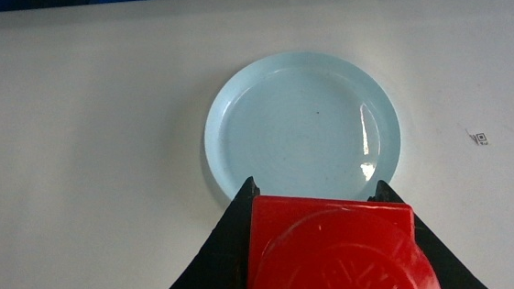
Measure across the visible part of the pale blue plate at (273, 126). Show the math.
Physical size ≈ 18.5 cm
Edge pixels: (205, 126), (399, 126)
Apparent size = 399 - 205 = 194 px
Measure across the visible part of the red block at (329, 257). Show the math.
Physical size ≈ 3.1 cm
Edge pixels: (248, 257), (427, 257)
Apparent size = 427 - 248 = 179 px
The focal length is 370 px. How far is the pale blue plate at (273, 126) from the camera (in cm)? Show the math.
Distance = focal length · physical size / apparent size = 370 · 18.5 / 194 = 35.3 cm
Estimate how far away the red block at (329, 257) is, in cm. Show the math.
Distance = focal length · physical size / apparent size = 370 · 3.1 / 179 = 6.4 cm
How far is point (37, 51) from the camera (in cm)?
42.6
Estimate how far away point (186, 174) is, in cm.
34.3
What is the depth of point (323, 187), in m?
0.332
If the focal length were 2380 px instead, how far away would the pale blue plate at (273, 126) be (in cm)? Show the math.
Distance = focal length · physical size / apparent size = 2380 · 18.5 / 194 = 227.0 cm
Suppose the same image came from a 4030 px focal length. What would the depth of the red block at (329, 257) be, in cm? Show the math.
Distance = focal length · physical size / apparent size = 4030 · 3.1 / 179 = 69.8 cm
